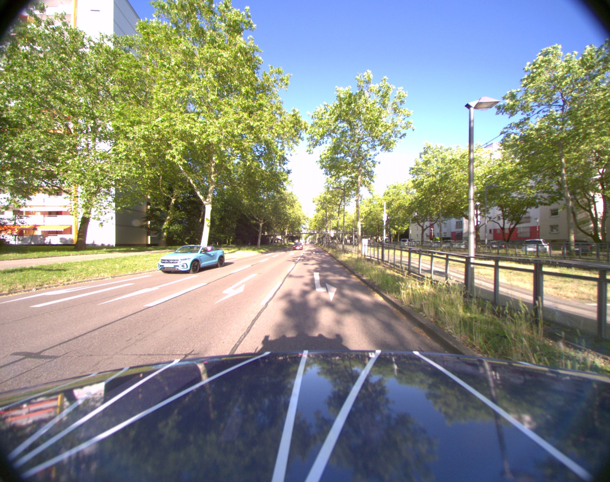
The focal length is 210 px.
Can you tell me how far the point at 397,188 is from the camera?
38.3 meters

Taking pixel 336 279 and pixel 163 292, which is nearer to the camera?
pixel 163 292

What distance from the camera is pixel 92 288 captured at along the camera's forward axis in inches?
330

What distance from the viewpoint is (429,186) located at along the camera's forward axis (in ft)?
77.9

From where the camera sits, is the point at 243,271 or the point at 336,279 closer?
the point at 336,279

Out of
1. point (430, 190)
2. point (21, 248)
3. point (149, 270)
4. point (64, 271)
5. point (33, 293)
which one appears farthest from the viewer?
point (430, 190)

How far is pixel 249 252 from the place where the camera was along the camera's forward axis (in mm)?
28078

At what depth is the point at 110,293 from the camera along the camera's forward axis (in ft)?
24.6

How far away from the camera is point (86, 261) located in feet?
42.7

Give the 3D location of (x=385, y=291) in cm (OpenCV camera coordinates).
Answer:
(210, 126, 568)

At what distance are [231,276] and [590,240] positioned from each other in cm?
4610

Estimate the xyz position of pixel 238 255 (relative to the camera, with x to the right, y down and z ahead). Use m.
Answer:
(-7.78, 1.35, 24.42)

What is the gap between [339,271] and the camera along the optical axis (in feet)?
37.2

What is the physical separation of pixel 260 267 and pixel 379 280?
8.76 m

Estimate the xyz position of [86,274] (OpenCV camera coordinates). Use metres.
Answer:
(-10.19, 1.43, 9.92)

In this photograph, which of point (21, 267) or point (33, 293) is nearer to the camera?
point (33, 293)

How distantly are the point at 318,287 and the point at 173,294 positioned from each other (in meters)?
5.00

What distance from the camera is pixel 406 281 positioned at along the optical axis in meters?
6.15

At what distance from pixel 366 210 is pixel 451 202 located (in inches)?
922

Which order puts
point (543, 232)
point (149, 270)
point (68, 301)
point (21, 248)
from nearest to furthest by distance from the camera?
point (68, 301), point (149, 270), point (21, 248), point (543, 232)

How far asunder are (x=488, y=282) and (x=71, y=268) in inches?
706

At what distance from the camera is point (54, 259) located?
13.6 meters

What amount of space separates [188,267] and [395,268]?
32.0ft
